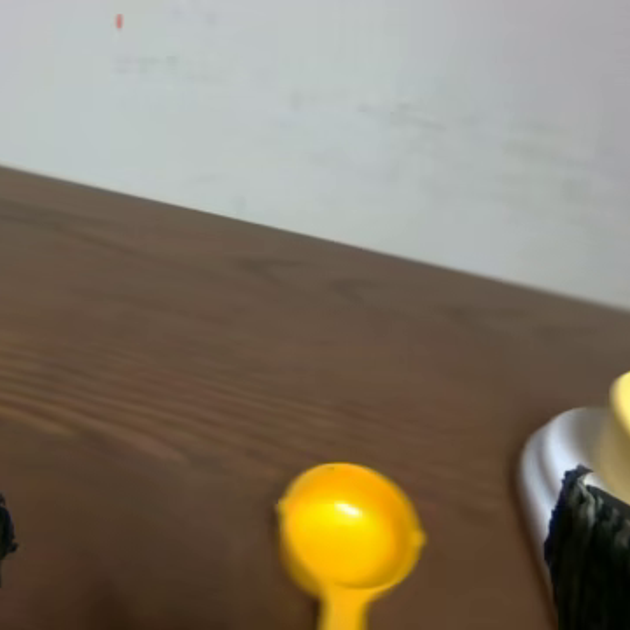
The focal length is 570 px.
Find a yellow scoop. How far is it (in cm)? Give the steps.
Pixel: (350, 534)
Edges: (291, 573), (412, 507)
Size in pixels = sqrt((412 - 291)**2 + (573 - 507)**2) = 138 px
True size ~ 6.7 cm
Depth = focal length * true size / size in pixels = 570 * 6.7 / 138 = 27.7 cm
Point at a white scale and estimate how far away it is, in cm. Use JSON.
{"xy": [560, 447], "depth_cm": 32.9}
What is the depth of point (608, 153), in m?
0.557
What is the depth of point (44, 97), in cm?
55.9
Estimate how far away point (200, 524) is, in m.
0.281
